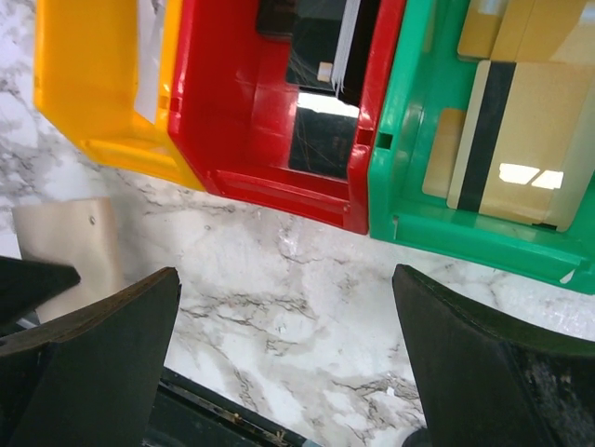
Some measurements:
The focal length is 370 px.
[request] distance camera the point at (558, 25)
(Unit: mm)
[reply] 186 millimeters, roughly.
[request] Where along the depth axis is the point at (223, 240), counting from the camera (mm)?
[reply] Depth: 306 millimeters.
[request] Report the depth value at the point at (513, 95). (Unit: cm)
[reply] Roughly 20.2 centimeters.
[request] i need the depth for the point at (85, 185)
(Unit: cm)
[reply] It's about 35.8 centimeters away.
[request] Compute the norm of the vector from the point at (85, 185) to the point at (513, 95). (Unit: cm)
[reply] Around 36.8 centimeters, point to point.
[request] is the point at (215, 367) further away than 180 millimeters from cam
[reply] Yes
